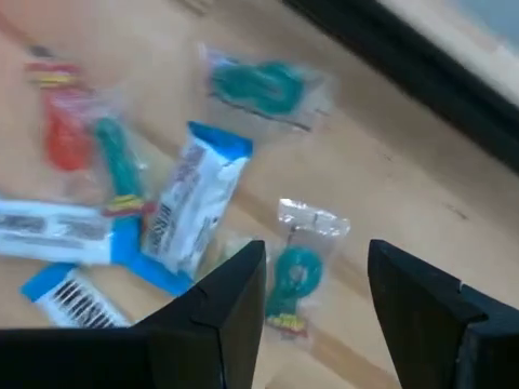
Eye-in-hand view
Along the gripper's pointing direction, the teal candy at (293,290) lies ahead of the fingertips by 6.1 cm.
